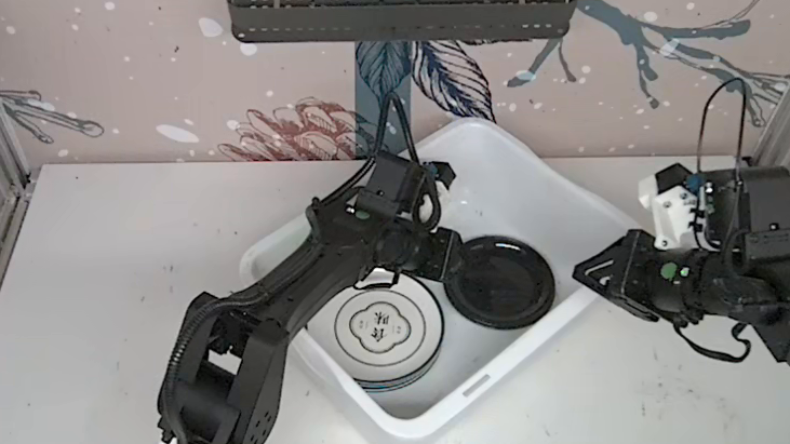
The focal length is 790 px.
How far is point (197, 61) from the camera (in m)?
1.125
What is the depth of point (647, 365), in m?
1.009
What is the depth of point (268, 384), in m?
0.662
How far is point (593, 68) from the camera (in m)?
1.145
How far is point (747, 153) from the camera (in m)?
1.258
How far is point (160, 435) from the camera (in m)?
0.684
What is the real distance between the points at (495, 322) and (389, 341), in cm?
14.6
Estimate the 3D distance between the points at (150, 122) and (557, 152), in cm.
64.3
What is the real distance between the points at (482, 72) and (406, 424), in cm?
57.4
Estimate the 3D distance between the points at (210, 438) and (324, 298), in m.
0.176
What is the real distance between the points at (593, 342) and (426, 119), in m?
0.416
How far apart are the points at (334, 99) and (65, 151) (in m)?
0.441
